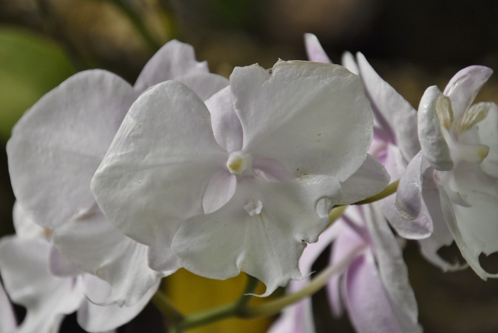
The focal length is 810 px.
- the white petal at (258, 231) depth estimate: 21.2 centimetres.
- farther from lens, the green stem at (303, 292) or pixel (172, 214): The green stem at (303, 292).
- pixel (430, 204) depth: 22.4 centimetres.
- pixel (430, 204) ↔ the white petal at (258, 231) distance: 4.9 centimetres.
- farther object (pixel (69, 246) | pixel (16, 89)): Pixel (16, 89).
